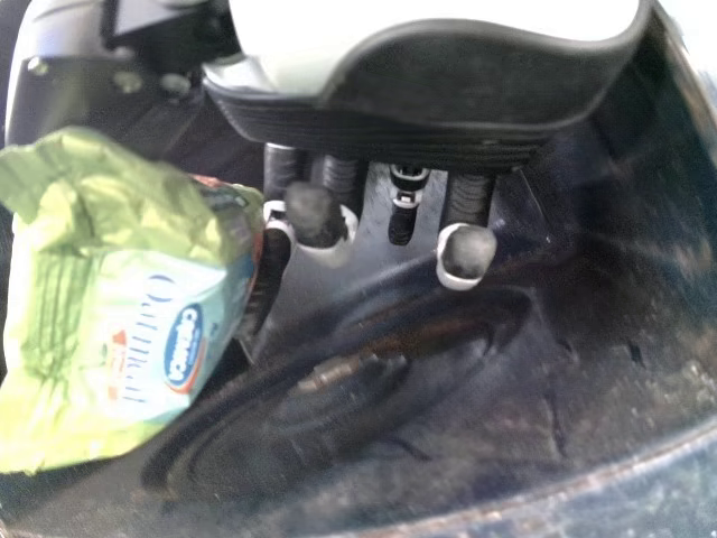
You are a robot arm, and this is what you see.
Less than 80 cm between the lens and the point at column 353, row 319? Return JSON.
Answer: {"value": true}
Estimate the camera's range to the point at column 288, row 508. Answer in centimetres. Return JSON.
Answer: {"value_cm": 8.6}
Could you work out the distance between the point at column 625, row 219 and the point at column 421, row 493? Answer in centimetres. Return JSON.
Answer: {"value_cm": 9.7}
Estimate the real-world distance between the point at column 618, row 277 and the point at column 353, row 319. Answer in centimetres. Return JSON.
Answer: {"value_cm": 25.0}
Along the viewing direction, how far away is the point at column 458, row 502? Answer in centimetres. Return JSON.
Answer: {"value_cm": 6.4}
how far away is the point at column 618, row 277 from the camera in this shot
Answer in centimetres. Return JSON.
Answer: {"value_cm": 13.1}
What's the camera's distance to the point at column 625, row 219? Answer in centimetres. Return JSON.
Answer: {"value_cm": 11.2}
